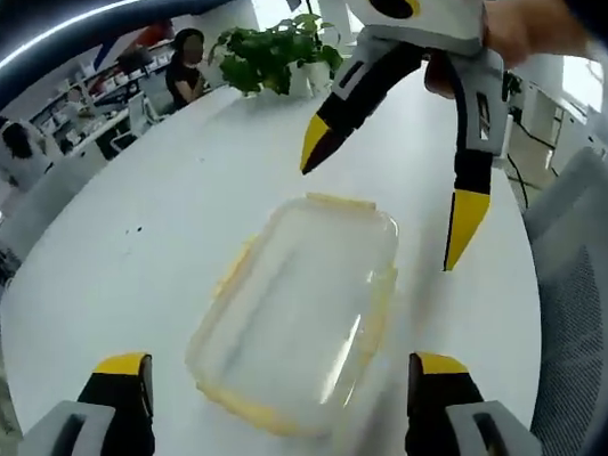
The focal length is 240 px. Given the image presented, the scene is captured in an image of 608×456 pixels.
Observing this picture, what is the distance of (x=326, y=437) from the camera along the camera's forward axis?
0.135m

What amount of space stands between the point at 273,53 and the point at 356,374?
2.230 ft

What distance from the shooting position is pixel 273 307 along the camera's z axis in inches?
8.87

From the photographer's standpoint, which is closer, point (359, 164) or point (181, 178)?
point (359, 164)

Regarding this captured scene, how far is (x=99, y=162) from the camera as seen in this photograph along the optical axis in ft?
6.448

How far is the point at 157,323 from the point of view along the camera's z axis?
0.731 feet

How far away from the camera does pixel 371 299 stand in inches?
8.56

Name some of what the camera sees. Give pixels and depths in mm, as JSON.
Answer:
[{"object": "container", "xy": [298, 310], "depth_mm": 220}]

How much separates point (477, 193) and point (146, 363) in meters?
0.183

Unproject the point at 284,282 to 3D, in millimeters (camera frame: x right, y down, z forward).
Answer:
(-20, 56, 244)

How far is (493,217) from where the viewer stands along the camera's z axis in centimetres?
26.3

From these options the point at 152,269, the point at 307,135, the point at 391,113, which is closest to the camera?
the point at 307,135

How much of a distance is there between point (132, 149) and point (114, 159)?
0.345ft

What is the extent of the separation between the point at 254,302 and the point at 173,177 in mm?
363

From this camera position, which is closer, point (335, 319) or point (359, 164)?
point (335, 319)

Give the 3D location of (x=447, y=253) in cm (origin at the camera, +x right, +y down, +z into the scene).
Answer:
(8.4, 1.4, 12.3)

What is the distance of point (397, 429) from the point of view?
5.12 inches

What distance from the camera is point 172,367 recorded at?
186 millimetres
